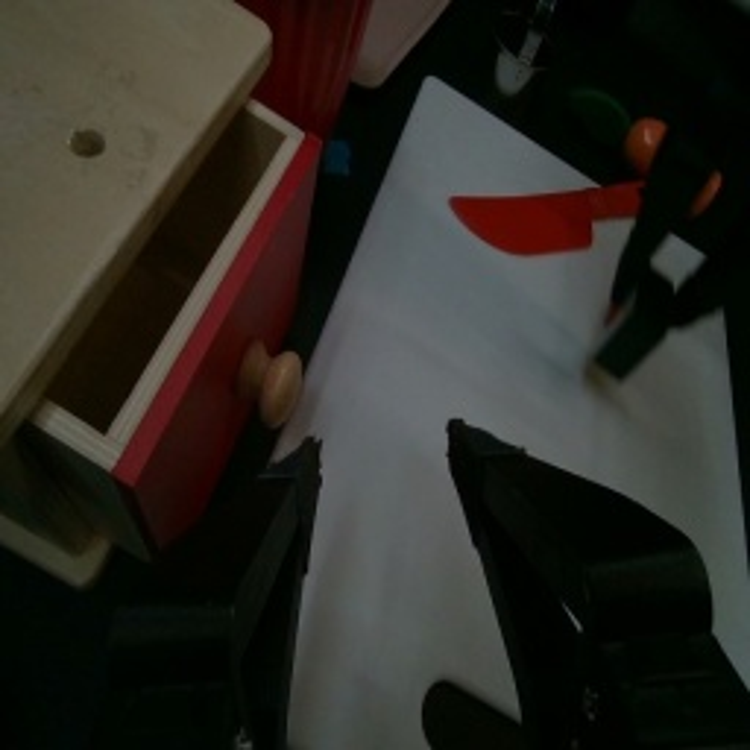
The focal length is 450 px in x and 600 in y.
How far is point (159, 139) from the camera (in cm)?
12.4
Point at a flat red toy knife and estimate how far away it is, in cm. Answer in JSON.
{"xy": [543, 224], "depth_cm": 32.0}
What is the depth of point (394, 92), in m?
0.34
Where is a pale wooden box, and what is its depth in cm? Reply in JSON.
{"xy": [104, 206], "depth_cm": 11.2}
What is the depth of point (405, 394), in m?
0.24
